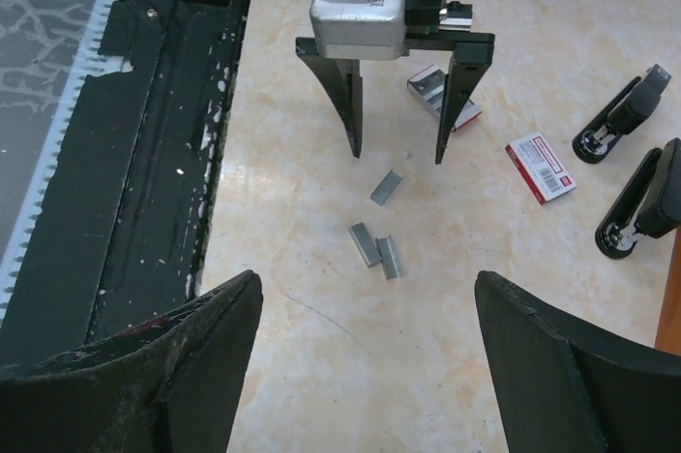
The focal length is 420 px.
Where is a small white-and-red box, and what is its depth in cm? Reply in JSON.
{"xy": [550, 182], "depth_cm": 40.0}
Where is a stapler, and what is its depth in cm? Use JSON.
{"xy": [659, 183], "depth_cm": 37.1}
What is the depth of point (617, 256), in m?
0.39
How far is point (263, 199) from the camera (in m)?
0.35
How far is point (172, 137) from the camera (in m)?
0.36
